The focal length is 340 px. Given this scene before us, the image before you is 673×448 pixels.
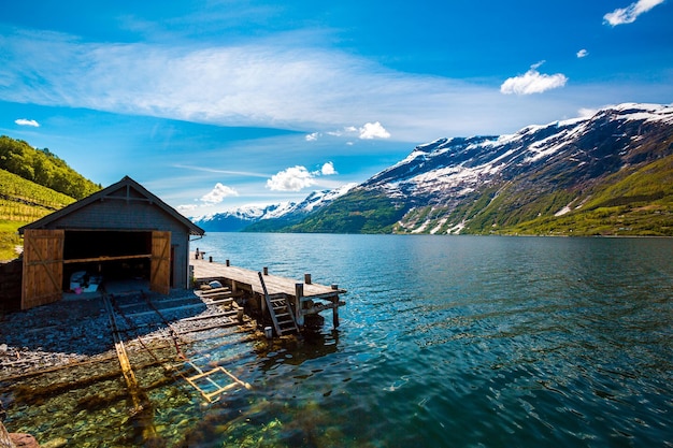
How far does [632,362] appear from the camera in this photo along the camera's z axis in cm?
1808

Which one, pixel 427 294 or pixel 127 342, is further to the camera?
pixel 427 294

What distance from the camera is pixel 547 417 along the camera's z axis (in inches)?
505

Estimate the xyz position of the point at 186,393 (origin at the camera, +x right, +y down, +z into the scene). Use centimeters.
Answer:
(-600, 679, 1345)

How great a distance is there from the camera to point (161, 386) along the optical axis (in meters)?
13.9

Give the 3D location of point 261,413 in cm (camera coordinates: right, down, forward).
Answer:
(-278, 704, 1252)

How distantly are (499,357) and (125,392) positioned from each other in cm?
1840

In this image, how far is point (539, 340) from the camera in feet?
72.1

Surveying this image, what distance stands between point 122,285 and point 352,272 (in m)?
36.3

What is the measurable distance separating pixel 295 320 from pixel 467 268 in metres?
46.1

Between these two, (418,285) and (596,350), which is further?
(418,285)

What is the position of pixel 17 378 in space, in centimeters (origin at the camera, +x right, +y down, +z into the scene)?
(-1296, 629, 1368)

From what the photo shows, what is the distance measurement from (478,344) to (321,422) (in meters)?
13.2

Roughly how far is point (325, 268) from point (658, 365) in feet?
167

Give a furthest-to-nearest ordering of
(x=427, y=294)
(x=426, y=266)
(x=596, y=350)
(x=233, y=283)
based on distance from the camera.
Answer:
(x=426, y=266)
(x=427, y=294)
(x=233, y=283)
(x=596, y=350)

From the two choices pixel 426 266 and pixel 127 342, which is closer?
pixel 127 342

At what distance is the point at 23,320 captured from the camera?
18688 mm

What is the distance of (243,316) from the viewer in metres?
23.5

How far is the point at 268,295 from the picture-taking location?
2294 centimetres

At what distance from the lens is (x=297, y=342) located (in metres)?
20.7

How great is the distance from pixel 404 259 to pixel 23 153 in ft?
304

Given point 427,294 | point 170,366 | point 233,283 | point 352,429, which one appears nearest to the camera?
point 352,429

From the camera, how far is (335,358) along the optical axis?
1866 centimetres
